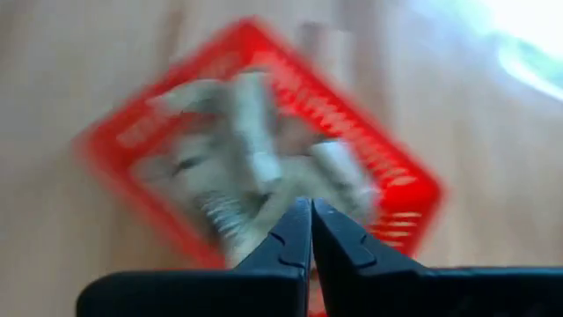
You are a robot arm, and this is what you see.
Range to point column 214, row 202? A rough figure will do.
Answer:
0.14 metres
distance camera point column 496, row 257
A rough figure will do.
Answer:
0.22 metres
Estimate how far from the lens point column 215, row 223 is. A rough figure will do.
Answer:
0.14 metres
